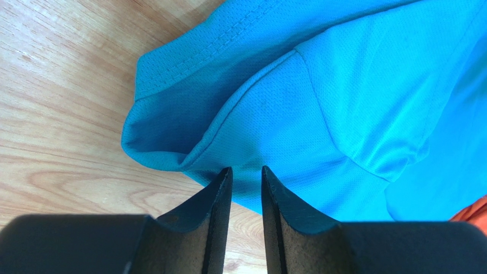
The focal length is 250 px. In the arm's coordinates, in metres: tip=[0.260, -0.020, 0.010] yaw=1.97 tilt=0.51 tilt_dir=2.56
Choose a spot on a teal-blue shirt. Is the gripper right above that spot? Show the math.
Teal-blue shirt: pixel (320, 102)
Where the gripper would land: (244, 169)
Offset right in the image: about 0.045 m
Offset up in the image: about 0.038 m
Image right, in the arm's axes = (cos(yaw), sin(yaw)) = (cos(1.97), sin(1.97)) = (-0.389, 0.921)
Image up, in the arm's axes = (-sin(yaw), cos(yaw)) = (-0.921, -0.389)
Move = offset right * image right + offset up * image up = 0.045 * (-0.389, 0.921) + 0.038 * (-0.921, -0.389) = (-0.053, 0.027) m
New position = tip + move = (0.260, -0.020) + (-0.053, 0.027) = (0.207, 0.007) m
Length of the move = sqrt((-0.053)^2 + 0.027^2) = 0.059 m
Lined up (within 0.02 m)? 0.059 >= 0.02, so no
